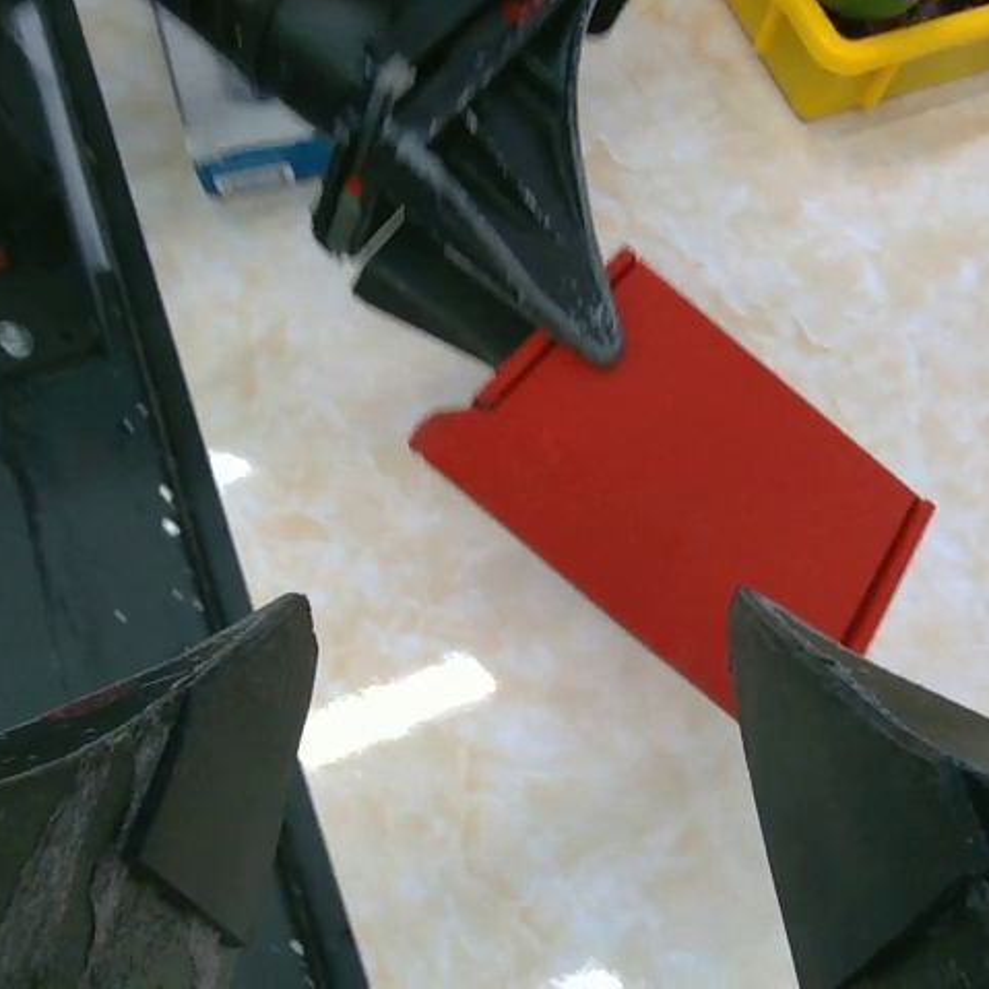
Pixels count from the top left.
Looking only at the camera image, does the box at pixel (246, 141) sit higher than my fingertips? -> yes
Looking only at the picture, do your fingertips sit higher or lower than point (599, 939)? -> higher
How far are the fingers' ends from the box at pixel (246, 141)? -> 34.3 centimeters
